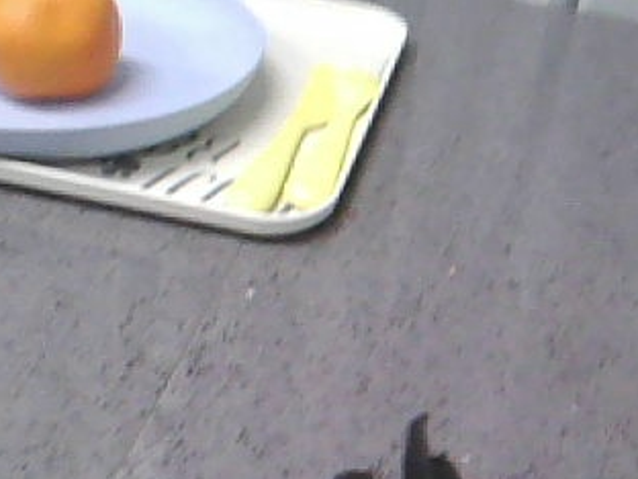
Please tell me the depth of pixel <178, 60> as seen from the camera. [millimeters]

Somewhere near 602 mm.

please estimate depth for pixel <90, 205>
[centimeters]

Depth: 47.5 cm.

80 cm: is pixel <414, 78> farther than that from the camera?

Nope.

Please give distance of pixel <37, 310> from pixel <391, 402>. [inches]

Around 5.8 in.

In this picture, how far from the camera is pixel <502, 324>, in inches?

Somewhere near 16.5 in.

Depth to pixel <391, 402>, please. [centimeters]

Estimated at 37.4 cm.

